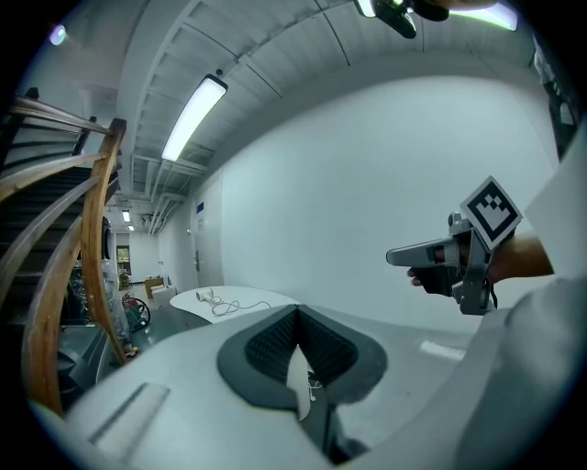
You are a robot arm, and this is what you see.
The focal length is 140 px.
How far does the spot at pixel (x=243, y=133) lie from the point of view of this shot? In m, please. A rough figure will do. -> 1.3 metres
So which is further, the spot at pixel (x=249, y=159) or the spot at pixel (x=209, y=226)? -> The spot at pixel (x=209, y=226)
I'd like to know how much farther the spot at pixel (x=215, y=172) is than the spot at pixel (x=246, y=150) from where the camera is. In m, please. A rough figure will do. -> 0.3 metres
